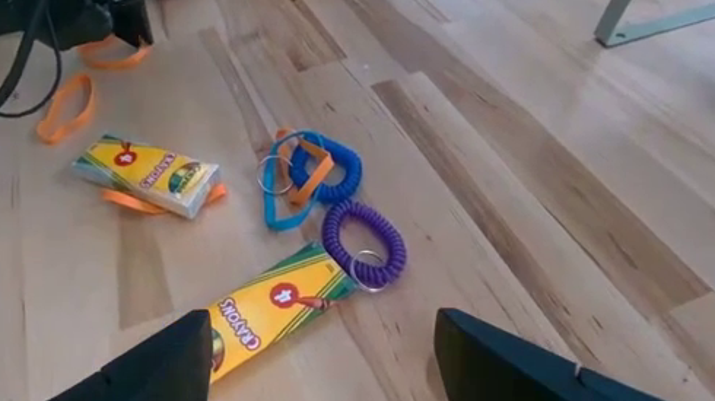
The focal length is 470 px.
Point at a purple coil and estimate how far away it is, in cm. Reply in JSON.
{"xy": [374, 274], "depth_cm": 26.1}
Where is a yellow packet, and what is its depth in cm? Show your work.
Location: (289, 295)
Edge pixels: (251, 281), (285, 336)
Size in pixels = √((285 − 251)² + (336 − 281)²) = 65 px
Physical size ≈ 3.5 cm
Distance from the camera = focal length × physical size ÷ size in pixels = 470 × 3.5 ÷ 65 = 25.3 cm
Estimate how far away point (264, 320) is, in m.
0.243
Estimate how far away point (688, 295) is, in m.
0.245
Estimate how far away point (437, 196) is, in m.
0.296
